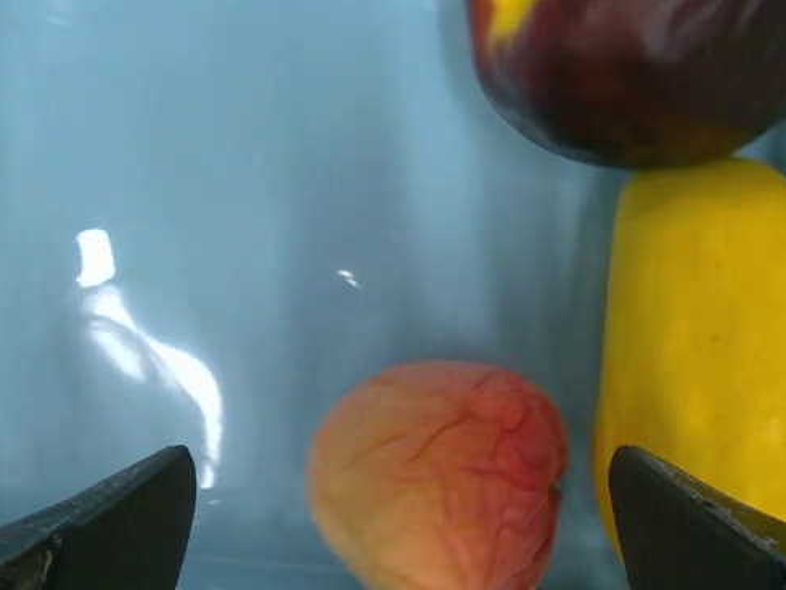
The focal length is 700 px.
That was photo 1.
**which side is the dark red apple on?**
right

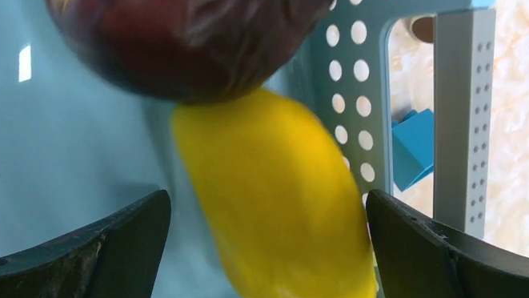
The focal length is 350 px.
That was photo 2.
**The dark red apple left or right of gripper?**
left

